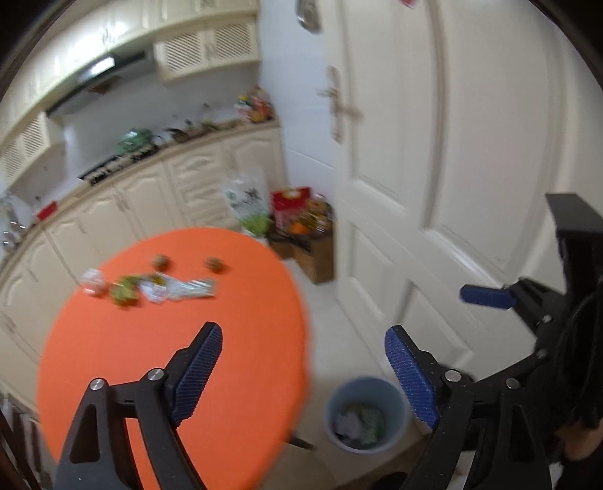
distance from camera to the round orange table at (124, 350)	24.4 cm.
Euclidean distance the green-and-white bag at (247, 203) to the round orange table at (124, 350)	136.9 cm.
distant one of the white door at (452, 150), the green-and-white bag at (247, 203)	The green-and-white bag.
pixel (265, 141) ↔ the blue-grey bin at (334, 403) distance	148.1 cm.
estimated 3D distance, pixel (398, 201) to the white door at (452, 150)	19.7 cm.
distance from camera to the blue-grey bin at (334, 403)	60.7 cm.
